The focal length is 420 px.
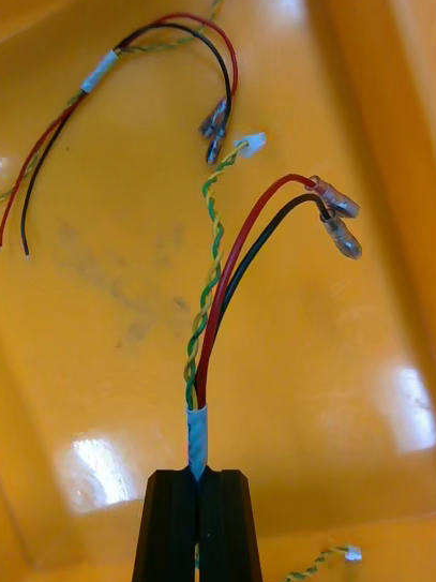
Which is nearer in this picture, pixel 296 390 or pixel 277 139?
pixel 277 139

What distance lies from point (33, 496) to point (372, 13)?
30.6cm

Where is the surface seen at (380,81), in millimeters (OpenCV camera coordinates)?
(60, -78, 156)

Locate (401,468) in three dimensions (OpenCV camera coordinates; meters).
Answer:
(0.090, 0.088, 0.215)

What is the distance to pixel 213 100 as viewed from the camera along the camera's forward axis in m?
0.197

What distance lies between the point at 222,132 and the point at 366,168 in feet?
0.221

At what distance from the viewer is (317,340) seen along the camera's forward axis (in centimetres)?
21.0

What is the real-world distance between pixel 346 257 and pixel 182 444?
0.133 metres

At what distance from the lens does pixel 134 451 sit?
24.3 centimetres

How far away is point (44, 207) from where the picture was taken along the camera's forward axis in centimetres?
22.4

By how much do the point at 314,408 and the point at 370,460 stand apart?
37 mm

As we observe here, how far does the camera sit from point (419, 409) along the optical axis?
207 millimetres

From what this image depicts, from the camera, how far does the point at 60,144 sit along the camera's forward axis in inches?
8.49

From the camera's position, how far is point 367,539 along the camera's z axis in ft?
0.712

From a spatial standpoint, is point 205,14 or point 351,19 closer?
point 351,19

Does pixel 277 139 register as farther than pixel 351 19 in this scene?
Yes

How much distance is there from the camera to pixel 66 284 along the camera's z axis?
0.756 feet
